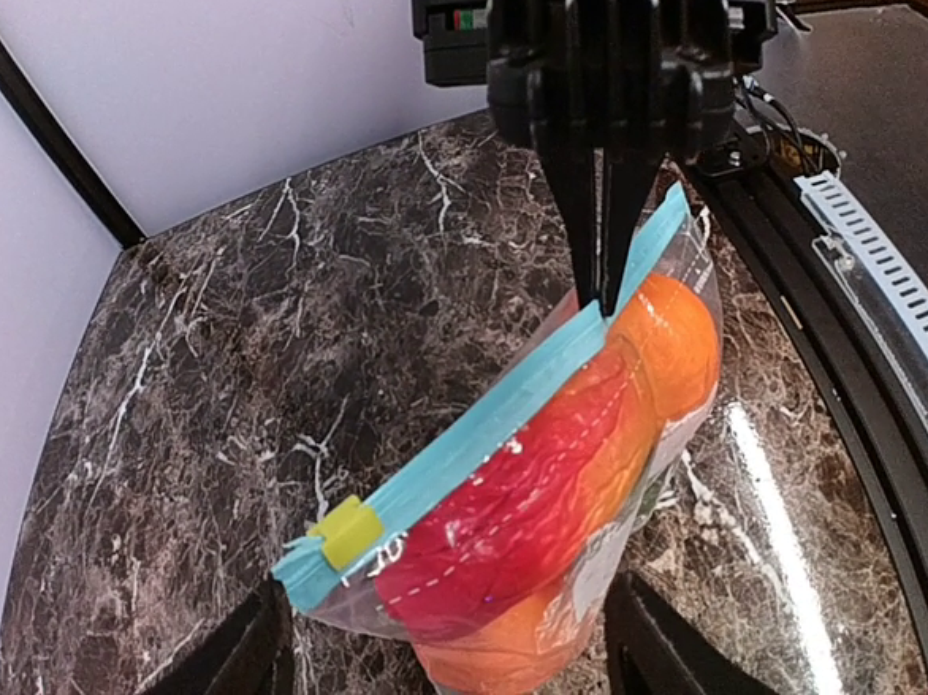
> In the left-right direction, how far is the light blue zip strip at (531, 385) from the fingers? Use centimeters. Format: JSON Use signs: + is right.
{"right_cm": 2.2}
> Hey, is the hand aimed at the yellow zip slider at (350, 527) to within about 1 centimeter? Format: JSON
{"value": false}
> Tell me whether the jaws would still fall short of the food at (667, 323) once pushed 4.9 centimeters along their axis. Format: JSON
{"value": true}
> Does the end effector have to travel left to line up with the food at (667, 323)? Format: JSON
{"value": false}
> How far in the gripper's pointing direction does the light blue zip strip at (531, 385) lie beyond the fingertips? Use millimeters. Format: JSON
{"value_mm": 61}
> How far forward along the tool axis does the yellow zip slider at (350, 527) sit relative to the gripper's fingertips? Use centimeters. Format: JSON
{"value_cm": 2.2}
